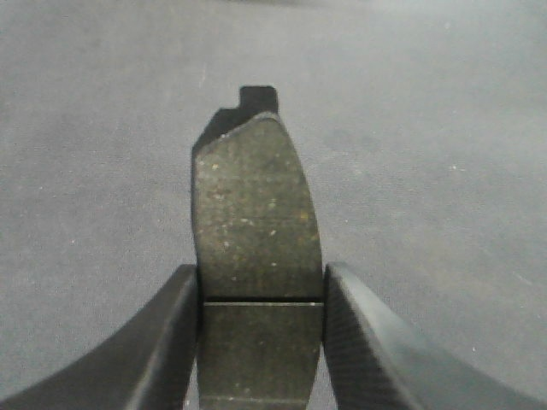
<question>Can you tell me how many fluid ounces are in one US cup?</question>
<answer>One US cup is 8 US fluid ounces.</answer>
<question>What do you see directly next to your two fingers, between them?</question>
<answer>A long dark olive-brown object</answer>
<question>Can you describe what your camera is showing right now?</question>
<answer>A long, dark olive-brown object with a black tip sits between two dark gripper fingers, above a plain grey surface with small specks.</answer>
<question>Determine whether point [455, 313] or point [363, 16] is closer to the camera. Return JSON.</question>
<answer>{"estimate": "point [455, 313]"}</answer>
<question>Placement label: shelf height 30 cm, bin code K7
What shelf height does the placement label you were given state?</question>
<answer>30 cm</answer>
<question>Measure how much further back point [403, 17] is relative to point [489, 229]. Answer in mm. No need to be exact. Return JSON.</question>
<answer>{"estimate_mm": 337}</answer>
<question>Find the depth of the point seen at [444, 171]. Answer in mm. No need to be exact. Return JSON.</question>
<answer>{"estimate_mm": 489}</answer>
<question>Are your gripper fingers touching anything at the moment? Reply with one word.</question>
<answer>Yes</answer>
